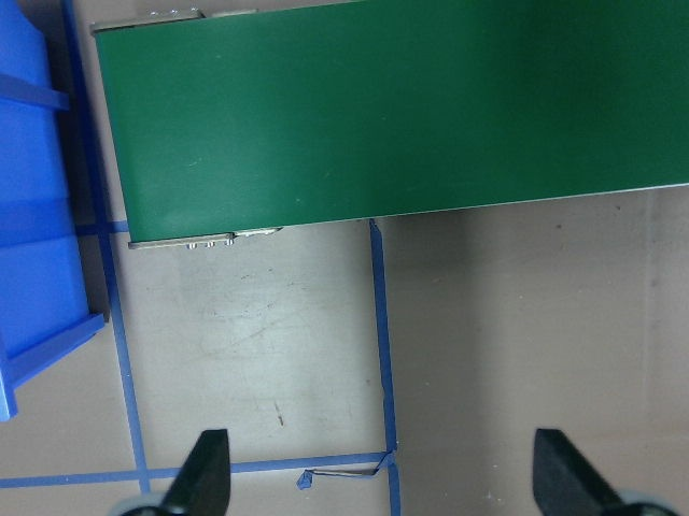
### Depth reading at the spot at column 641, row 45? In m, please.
Around 0.350 m.

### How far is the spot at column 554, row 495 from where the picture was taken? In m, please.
Around 0.131 m.

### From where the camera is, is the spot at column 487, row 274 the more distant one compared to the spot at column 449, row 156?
Yes.

